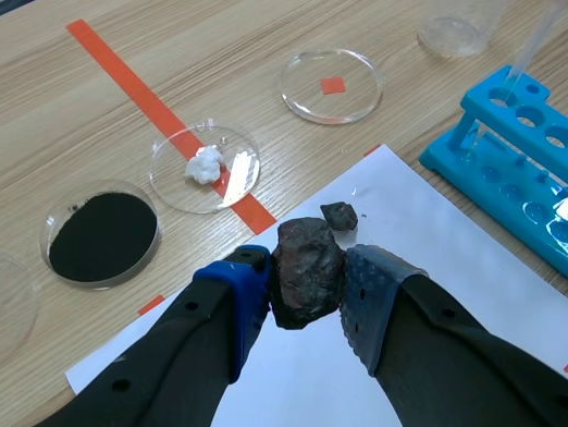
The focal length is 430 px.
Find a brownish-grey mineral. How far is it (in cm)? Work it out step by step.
Location: (306, 258)
Edge pixels: (307, 218), (307, 324)
Span in pixels = 324 - 218 = 106 px
Physical span ~ 3.6 cm
Distance = focal length * physical span / span in pixels = 430 * 3.6 / 106 = 14.6 cm
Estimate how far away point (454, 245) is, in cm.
31.0
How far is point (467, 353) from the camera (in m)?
0.086
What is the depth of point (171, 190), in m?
0.338
